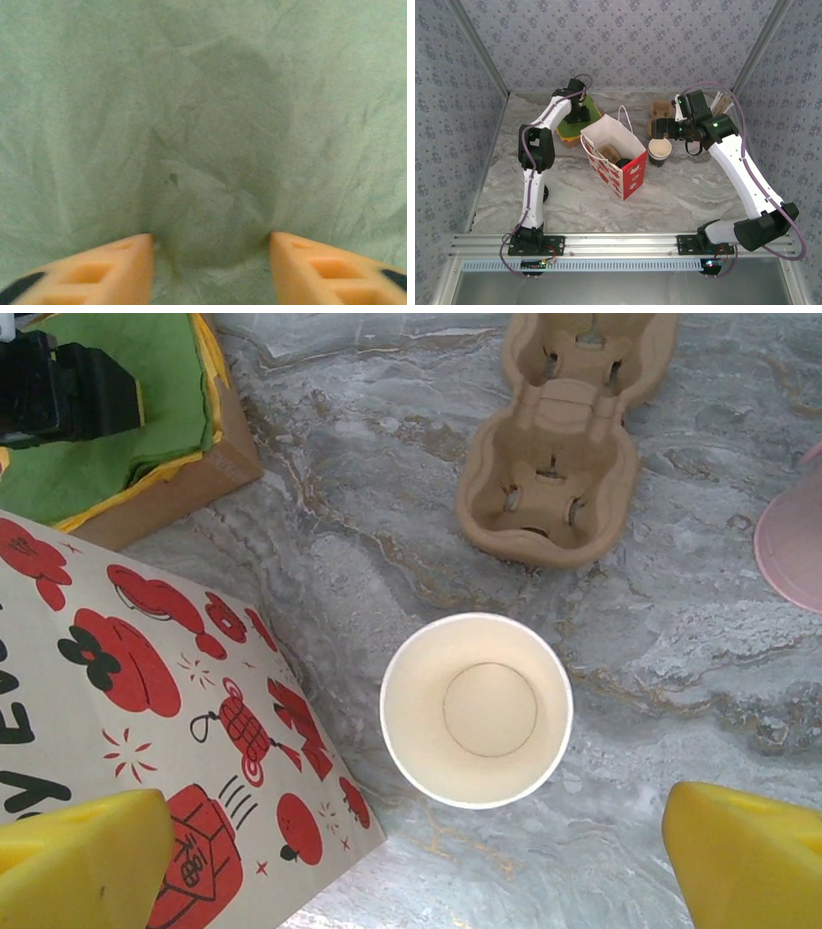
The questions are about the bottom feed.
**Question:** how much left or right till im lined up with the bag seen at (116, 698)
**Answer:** It comes to 4.4 in to the left.

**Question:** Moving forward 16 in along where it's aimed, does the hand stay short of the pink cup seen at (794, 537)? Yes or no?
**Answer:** no

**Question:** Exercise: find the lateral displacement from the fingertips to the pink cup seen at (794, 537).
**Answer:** 8.5 in to the right.

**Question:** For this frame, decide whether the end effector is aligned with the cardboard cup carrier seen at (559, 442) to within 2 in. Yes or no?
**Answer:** no

